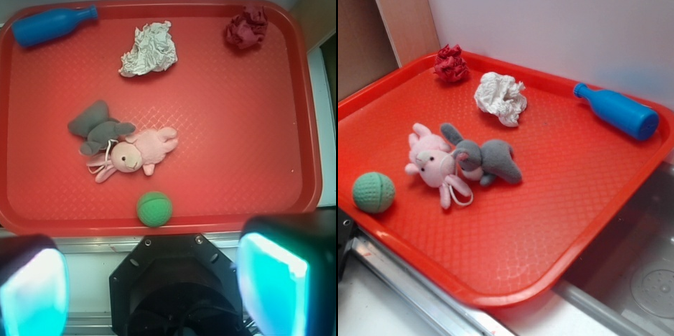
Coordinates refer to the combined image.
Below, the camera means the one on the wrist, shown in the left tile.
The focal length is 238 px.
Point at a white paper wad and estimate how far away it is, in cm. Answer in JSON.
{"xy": [147, 49], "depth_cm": 30.0}
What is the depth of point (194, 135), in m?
0.305
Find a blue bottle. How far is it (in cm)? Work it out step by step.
Position in the image: (53, 24)
Edge pixels: (14, 36), (97, 10)
Span in pixels = √((97 - 14)² + (36 - 10)²) = 87 px
True span ≈ 11.4 cm
Depth = focal length × true span / span in pixels = 238 × 11.4 / 87 = 31.2 cm
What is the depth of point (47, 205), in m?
0.295
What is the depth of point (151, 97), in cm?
30.9
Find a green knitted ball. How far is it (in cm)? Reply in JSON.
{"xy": [154, 209], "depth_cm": 27.0}
